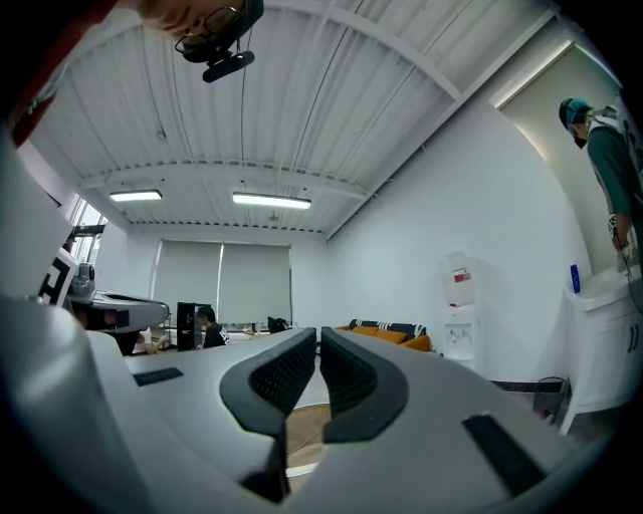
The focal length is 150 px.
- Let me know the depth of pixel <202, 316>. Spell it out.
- One hundred sixty-two centimetres
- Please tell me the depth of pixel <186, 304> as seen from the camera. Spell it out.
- Two hundred twenty-three centimetres
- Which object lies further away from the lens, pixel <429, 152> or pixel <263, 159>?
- Pixel <263, 159>
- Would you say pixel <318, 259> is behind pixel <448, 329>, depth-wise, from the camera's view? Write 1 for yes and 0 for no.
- 1
